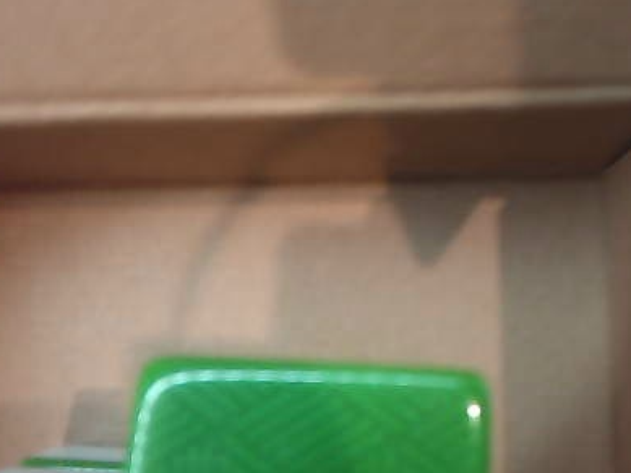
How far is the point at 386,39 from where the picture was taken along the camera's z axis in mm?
136

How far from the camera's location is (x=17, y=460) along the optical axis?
201mm

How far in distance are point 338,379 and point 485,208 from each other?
13.6cm

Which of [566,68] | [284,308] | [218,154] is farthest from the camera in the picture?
[284,308]

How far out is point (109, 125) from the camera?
0.493 ft

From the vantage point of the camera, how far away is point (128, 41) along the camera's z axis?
144 mm

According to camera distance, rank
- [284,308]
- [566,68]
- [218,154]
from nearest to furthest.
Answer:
[566,68], [218,154], [284,308]

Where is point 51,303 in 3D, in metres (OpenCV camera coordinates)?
(-0.069, 0.018, 0.205)

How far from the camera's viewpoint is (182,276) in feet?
0.65

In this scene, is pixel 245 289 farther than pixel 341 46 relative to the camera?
Yes

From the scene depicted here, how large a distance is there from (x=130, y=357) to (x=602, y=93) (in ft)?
0.44

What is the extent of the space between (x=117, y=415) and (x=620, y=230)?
0.14m

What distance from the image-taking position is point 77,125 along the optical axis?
0.15 metres

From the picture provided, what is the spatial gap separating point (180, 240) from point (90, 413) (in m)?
0.05

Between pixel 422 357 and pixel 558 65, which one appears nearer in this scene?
pixel 558 65

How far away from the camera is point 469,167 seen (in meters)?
0.18

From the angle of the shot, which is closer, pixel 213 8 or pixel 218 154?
pixel 213 8

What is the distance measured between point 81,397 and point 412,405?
16.0 cm

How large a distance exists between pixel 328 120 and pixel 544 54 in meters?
0.04

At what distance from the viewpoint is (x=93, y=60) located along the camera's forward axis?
0.14m

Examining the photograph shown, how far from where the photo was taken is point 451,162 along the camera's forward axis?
17.2cm

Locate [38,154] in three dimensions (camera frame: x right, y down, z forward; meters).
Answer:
(-0.060, -0.018, 0.174)

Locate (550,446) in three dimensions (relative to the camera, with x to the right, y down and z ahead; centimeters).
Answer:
(5.9, 5.3, 17.9)
